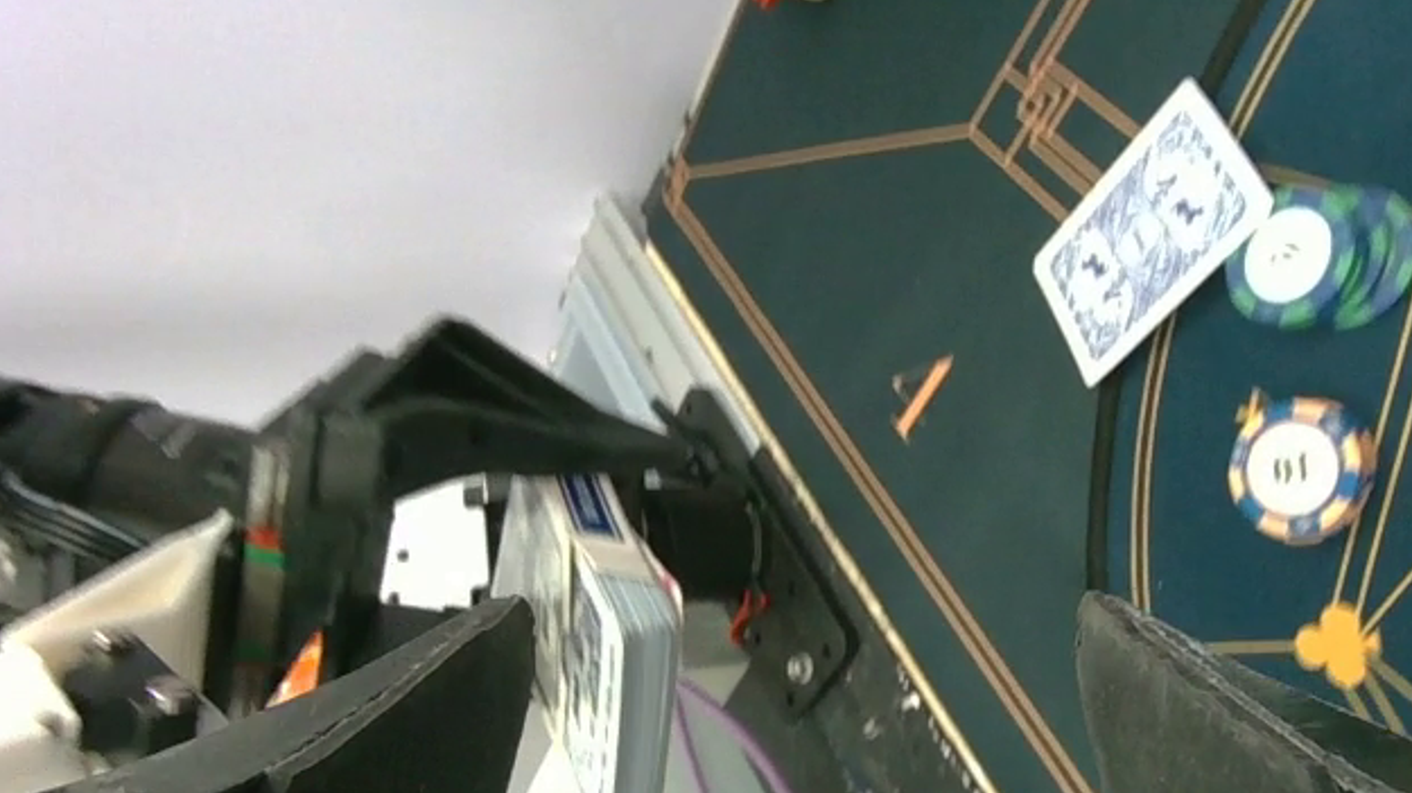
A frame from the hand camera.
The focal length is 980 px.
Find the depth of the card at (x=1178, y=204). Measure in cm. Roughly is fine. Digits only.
33
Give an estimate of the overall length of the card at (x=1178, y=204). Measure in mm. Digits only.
87
